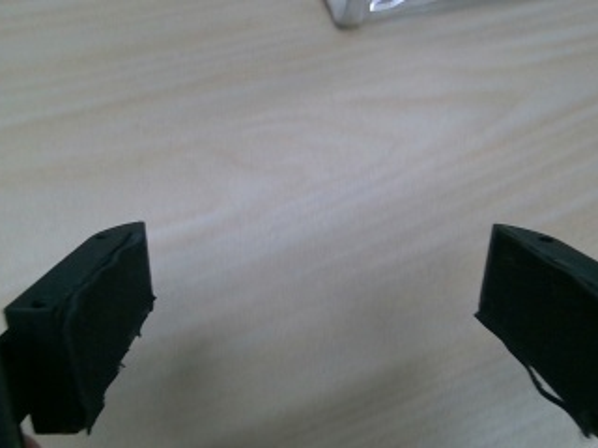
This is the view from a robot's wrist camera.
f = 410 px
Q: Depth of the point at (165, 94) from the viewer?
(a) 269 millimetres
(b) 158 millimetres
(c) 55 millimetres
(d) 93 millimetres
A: b
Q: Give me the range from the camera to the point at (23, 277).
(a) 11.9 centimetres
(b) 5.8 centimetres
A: a
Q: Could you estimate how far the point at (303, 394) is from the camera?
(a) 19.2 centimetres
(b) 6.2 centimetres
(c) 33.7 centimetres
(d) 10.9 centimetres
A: d
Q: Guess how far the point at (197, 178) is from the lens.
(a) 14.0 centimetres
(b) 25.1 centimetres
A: a
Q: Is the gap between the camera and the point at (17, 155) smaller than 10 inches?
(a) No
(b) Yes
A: b
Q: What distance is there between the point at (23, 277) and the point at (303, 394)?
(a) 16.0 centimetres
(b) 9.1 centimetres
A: b
